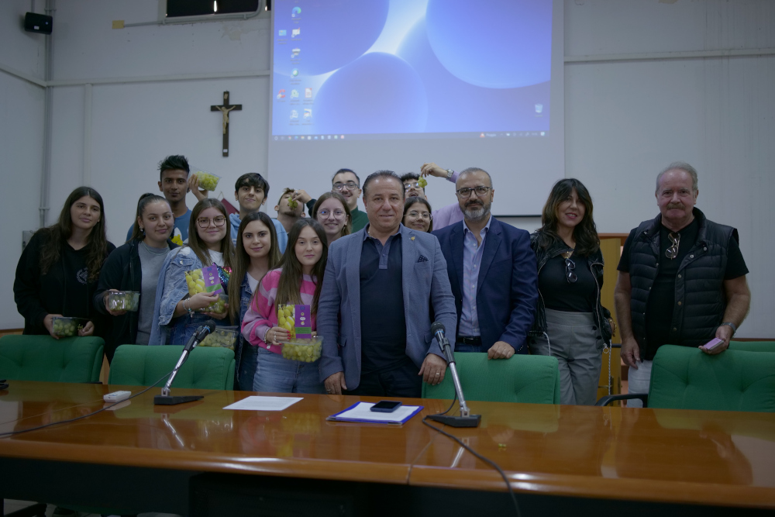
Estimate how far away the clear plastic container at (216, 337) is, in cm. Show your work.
Edge pixels: (199, 343), (235, 348)
Actual size ≈ 16.2 cm
Size in the image = √((235 - 199)² + (348 - 343)²) = 36 px
Focal length ≈ 750 px
Distance from the camera = focal length · actual size / size in the image = 750 · 16.2 / 36 = 337.5 cm
